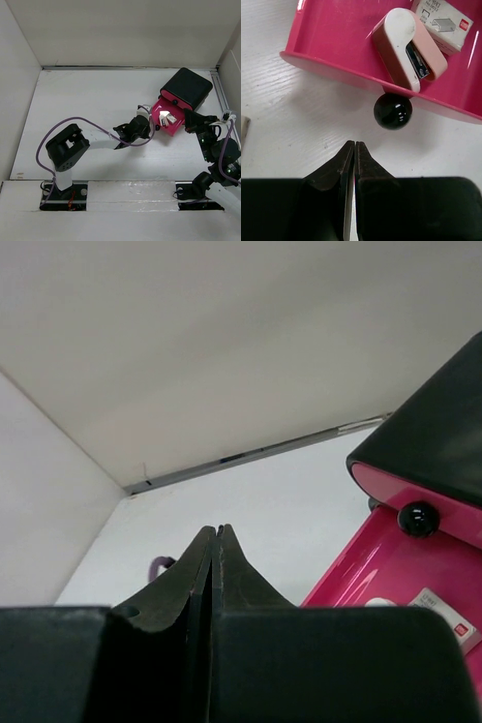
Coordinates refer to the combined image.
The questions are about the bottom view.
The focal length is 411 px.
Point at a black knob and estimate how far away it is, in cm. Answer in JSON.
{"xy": [417, 520], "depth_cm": 30.8}
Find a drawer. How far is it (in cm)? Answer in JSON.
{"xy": [417, 581], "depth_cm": 37.2}
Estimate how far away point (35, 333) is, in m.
0.81
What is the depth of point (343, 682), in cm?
3.0
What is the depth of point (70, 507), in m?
0.97
